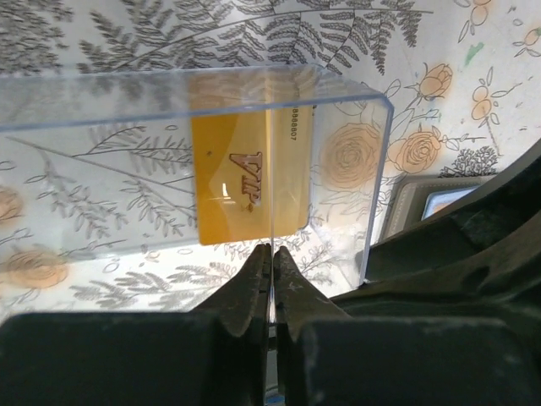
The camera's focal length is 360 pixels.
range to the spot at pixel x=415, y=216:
22.3 cm
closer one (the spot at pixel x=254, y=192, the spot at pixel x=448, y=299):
The spot at pixel x=448, y=299
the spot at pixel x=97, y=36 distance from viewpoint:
14.2 cm
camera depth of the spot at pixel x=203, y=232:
19.2 cm
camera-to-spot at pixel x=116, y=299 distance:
20.6 cm
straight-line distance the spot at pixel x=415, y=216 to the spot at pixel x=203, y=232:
12.9 cm
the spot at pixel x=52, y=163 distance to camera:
16.1 cm
